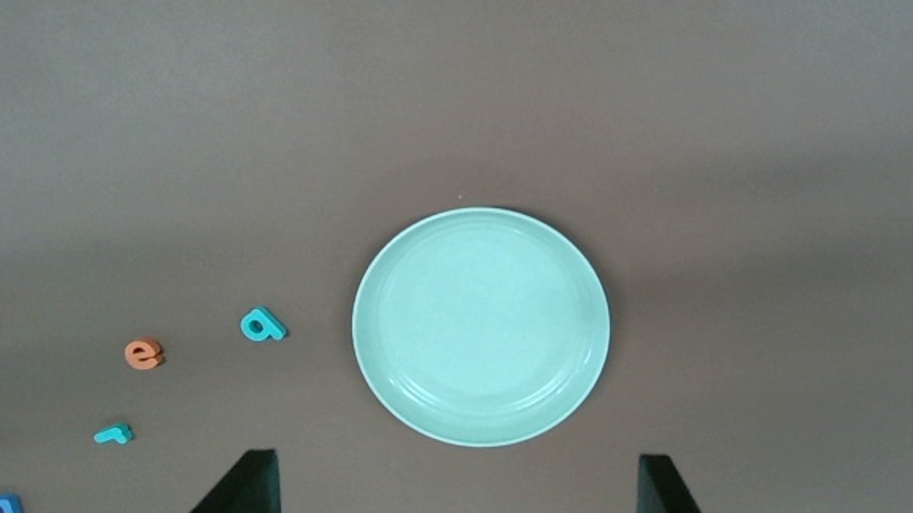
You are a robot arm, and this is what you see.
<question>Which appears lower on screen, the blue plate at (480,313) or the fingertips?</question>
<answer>the fingertips</answer>
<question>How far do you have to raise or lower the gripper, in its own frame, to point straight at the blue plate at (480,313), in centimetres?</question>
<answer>3.2 down</answer>
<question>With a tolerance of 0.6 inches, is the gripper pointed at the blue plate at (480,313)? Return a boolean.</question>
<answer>false</answer>
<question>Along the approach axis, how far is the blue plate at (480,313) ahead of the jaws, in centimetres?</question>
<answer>32.5</answer>
